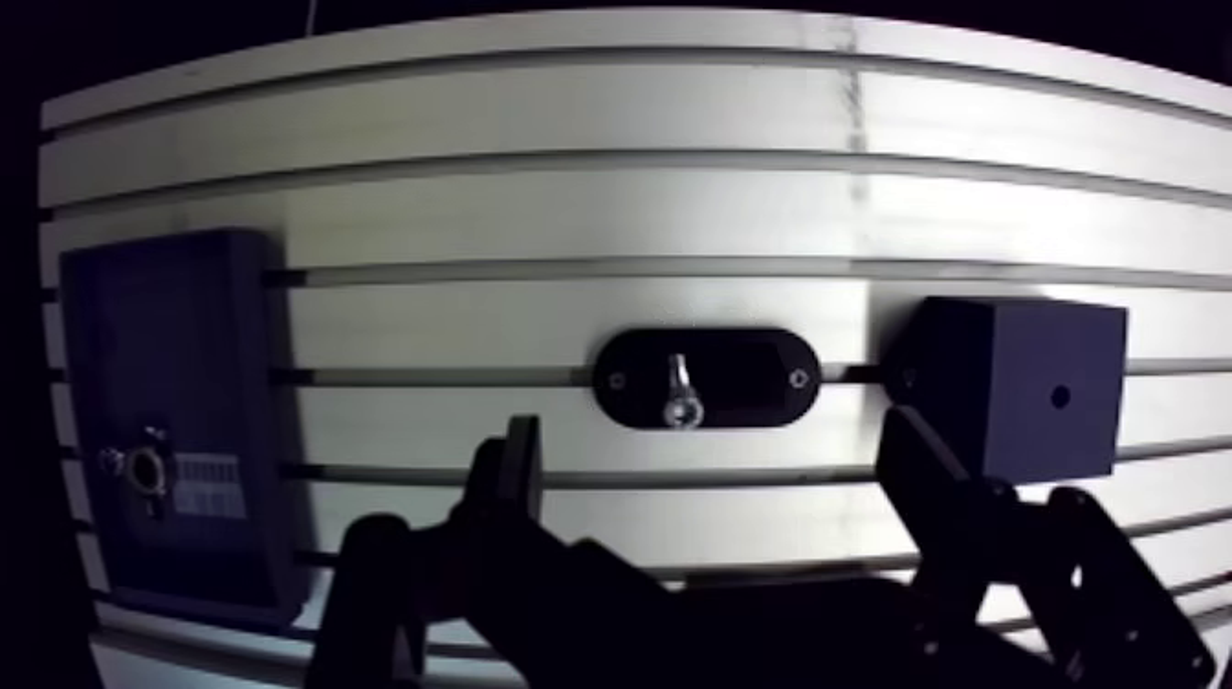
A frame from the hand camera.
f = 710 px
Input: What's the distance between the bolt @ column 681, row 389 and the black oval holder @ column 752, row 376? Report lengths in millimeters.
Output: Around 46mm, point to point.
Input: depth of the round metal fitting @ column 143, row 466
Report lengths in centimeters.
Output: It's roughly 33.8cm from the lens.
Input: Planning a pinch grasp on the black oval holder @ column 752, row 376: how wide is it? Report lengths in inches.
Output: About 1.8in.
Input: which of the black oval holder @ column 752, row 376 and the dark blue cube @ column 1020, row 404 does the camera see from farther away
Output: Looks like the black oval holder.
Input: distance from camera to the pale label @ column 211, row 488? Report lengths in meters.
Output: The pale label @ column 211, row 488 sits about 0.339m away.
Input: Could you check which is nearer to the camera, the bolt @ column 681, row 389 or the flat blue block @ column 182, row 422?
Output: The bolt, by the look of it.
